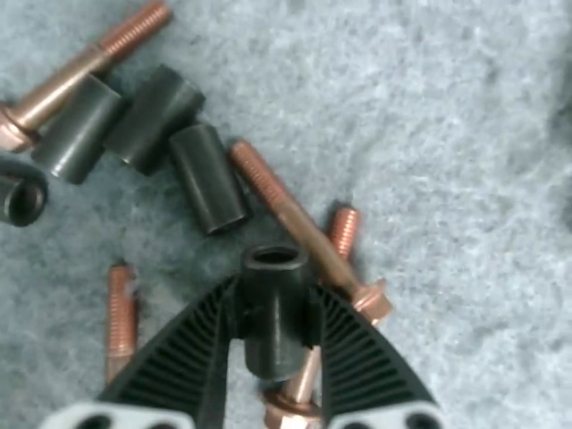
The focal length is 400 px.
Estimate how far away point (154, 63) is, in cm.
14.5
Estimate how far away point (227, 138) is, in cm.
14.2
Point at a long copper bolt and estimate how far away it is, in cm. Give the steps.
Position in the image: (370, 301)
Edges: (229, 153), (385, 314)
Apparent span = sqrt((385 - 229)**2 + (314 - 153)**2) = 224 px
Physical span ~ 7.3 cm
Distance = focal length * physical span / apparent span = 400 * 7.3 / 224 = 13.0 cm
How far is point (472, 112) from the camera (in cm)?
14.0
